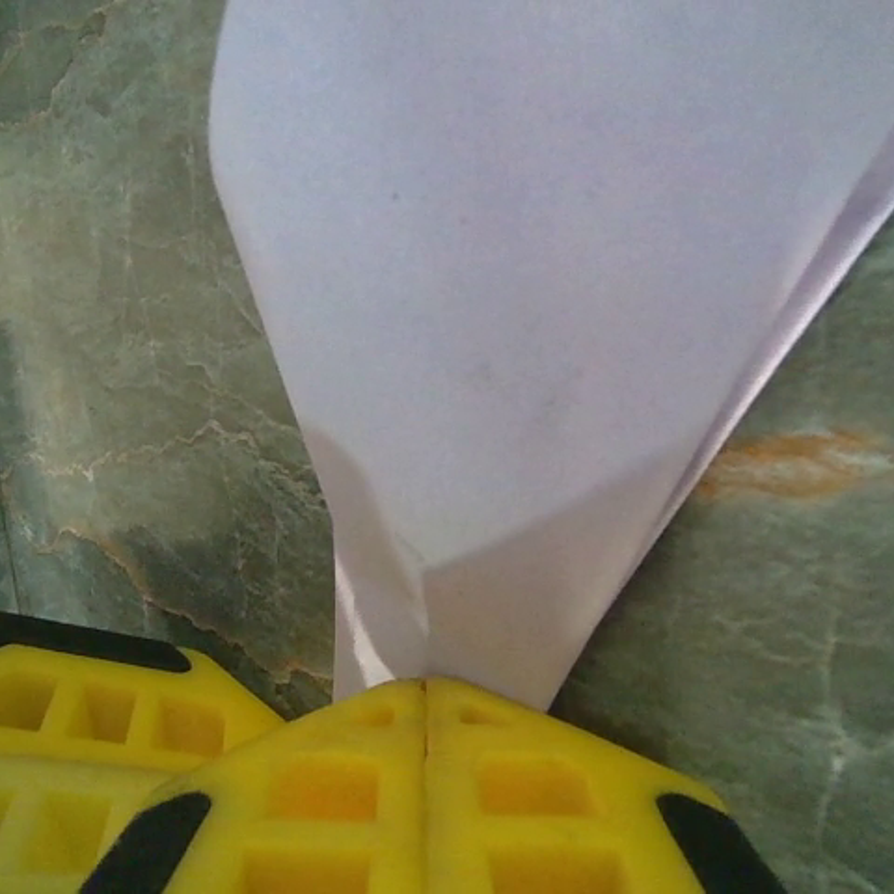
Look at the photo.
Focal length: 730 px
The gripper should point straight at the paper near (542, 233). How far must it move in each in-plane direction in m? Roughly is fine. The offset is 0.01 metres right and 0.06 metres up.
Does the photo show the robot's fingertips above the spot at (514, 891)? Yes.
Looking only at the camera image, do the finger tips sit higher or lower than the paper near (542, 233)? The finger tips are lower in the camera image.
